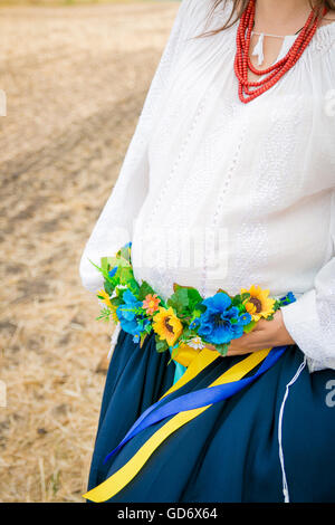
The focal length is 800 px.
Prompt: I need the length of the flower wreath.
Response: About 0.29m, I think.

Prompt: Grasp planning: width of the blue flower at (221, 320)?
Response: Just about 0.09m.

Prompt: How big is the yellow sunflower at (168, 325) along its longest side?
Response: I'd guess 0.07m.

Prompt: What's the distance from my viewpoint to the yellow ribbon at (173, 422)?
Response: It's about 1.34m away.

